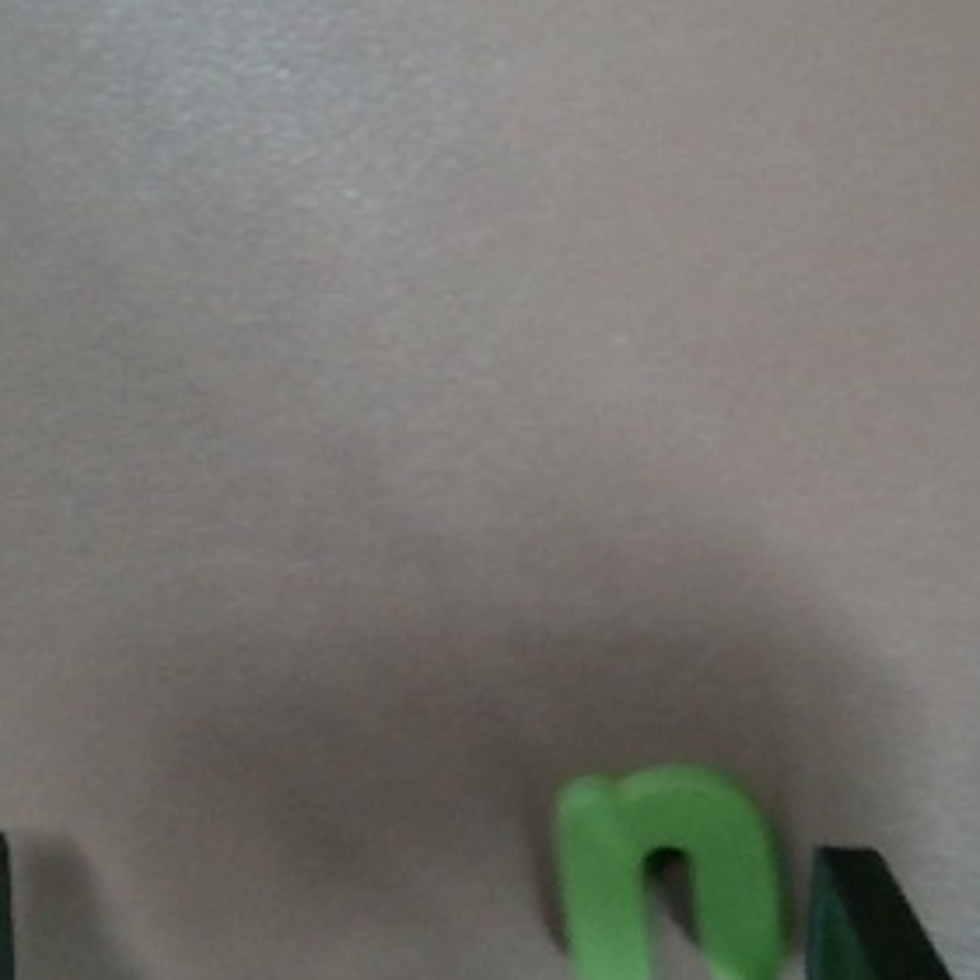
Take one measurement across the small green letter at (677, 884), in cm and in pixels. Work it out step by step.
True span ≈ 2.4 cm
Edges: (560, 898), (779, 873)
Span in the image = √((779 - 560)² + (898 - 873)²) = 220 px
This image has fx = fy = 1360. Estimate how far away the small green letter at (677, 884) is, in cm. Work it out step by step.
Depth = focal length × true span / span in the image = 1360 × 2.4 / 220 = 14.8 cm
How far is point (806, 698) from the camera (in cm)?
15.6
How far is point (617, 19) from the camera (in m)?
0.159
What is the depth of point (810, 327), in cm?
15.7
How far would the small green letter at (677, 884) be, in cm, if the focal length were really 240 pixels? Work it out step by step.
Depth = focal length × true span / span in the image = 240 × 2.4 / 220 = 2.6 cm
